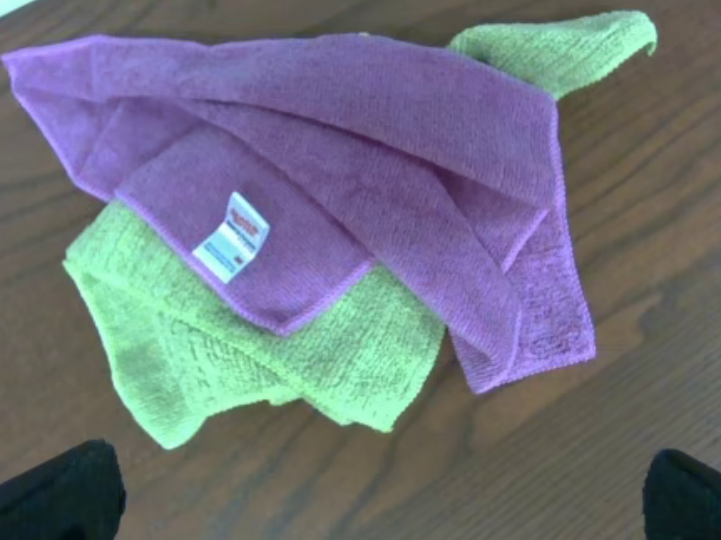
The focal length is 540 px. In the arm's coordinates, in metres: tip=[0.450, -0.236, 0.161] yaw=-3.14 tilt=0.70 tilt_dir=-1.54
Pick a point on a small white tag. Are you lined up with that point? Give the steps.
Small white tag: pixel (228, 249)
Spot straight below the gripper: (387, 459)
Offset right in the picture ~ -0.066 m
Offset up in the picture ~ 0.084 m
Picture right, in the arm's axes = (cos(yaw), sin(yaw)) = (cos(-3.14), sin(-3.14)) = (-1.000, -0.002)
Picture up, in the arm's axes = (-sin(yaw), cos(yaw)) = (0.002, -1.000)
Move = offset right * picture right + offset up * picture up = -0.066 * (-1.000, -0.002) + 0.084 * (0.002, -1.000) = (0.066, -0.084) m
Target = tip + move = (0.450, -0.236) + (0.066, -0.084) = (0.516, -0.320) m
Length of the move = sqrt(0.066**2 + (-0.084)**2) = 0.107 m
Lined up (within 0.02 m)? 0.107 >= 0.02, so no
